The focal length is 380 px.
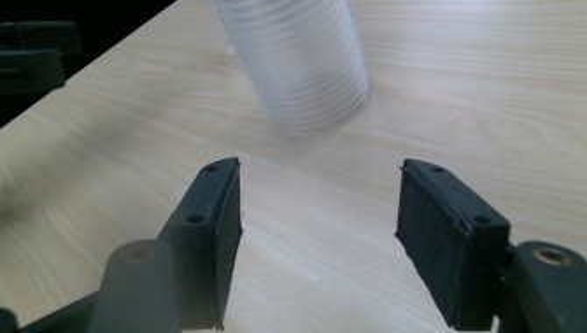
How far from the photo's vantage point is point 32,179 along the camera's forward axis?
326 millimetres

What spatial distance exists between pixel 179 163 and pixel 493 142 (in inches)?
7.53

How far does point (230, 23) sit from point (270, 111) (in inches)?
2.28

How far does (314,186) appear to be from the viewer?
0.20 m

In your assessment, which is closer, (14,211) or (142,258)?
(142,258)

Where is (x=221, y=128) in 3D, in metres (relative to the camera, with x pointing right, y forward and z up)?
(-0.052, 0.273, 0.027)

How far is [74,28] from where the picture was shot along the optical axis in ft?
0.93

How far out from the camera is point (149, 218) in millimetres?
232

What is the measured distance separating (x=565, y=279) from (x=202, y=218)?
6.4cm

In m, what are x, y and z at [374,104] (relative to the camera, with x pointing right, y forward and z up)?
(0.049, 0.232, 0.038)

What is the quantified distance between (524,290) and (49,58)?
0.25 meters

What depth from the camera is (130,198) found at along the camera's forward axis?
0.25 m

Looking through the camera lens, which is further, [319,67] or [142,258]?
[319,67]

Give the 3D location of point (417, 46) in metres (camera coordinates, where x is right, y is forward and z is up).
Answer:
(0.084, 0.258, 0.081)

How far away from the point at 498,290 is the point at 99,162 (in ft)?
1.00

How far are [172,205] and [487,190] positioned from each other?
0.564 ft

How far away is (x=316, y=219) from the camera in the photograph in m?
0.19

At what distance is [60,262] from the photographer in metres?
0.23

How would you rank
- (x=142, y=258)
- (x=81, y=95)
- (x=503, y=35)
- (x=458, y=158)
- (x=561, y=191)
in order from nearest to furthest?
(x=142, y=258) < (x=561, y=191) < (x=458, y=158) < (x=503, y=35) < (x=81, y=95)

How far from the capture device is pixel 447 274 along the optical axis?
0.08 meters

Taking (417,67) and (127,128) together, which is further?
(127,128)

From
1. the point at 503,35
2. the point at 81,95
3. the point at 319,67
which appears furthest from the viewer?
the point at 81,95

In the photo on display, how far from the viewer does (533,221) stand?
0.15 meters
